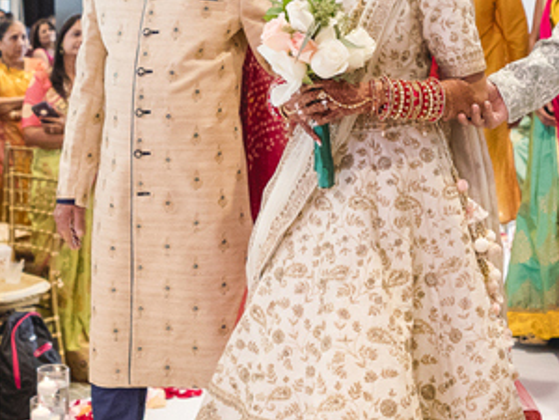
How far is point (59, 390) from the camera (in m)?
3.070
